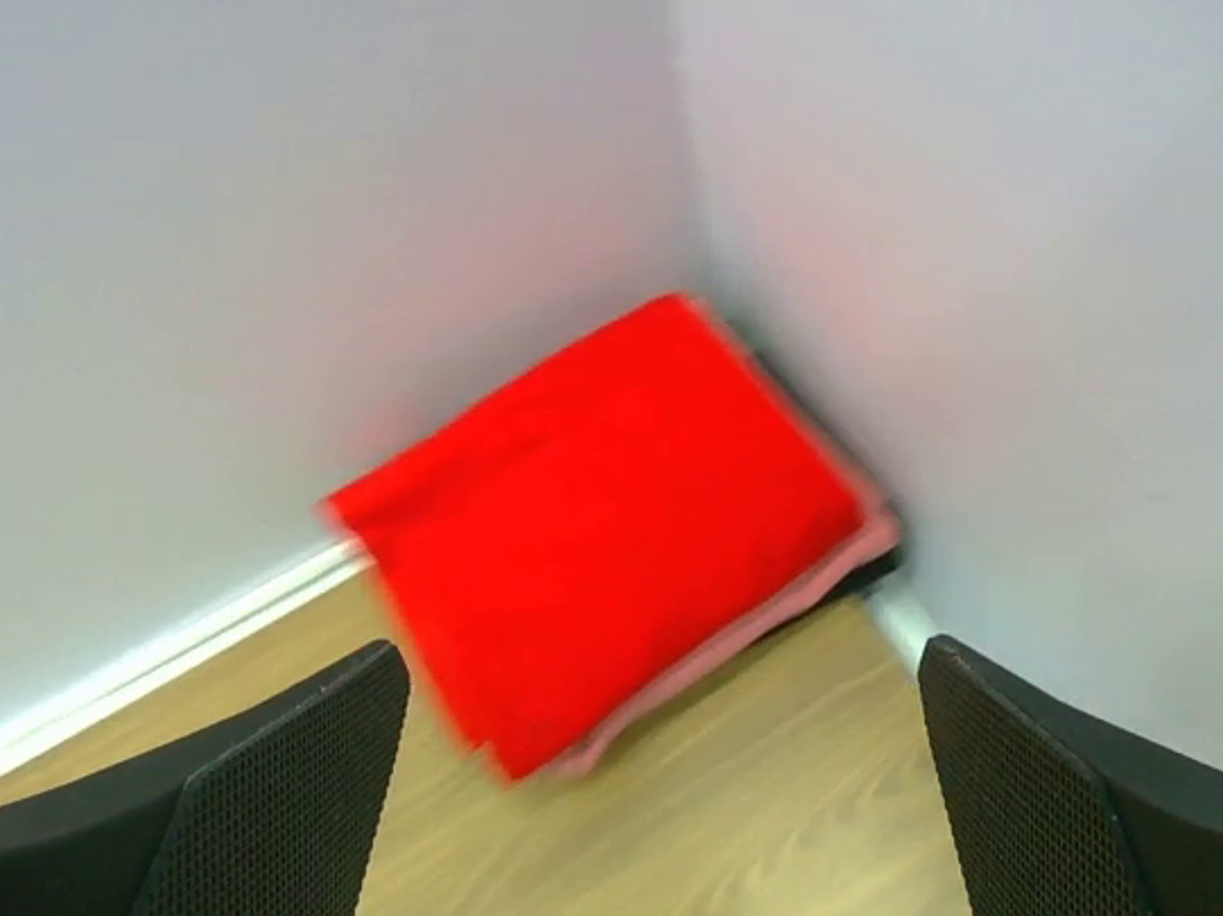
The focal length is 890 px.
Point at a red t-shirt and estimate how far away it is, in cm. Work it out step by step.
Location: (609, 528)
Endpoints: (518, 376), (706, 674)
Span in pixels = √((706 - 518)² + (674 - 376)²) = 352 px
Actual span ≈ 20.0 cm
Depth = focal length × actual span / span in pixels = 890 × 20.0 / 352 = 50.6 cm
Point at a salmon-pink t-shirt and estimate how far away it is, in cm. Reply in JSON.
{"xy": [744, 638], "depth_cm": 47.5}
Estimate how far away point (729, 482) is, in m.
0.47
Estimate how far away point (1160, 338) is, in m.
0.25
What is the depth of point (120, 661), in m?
0.57
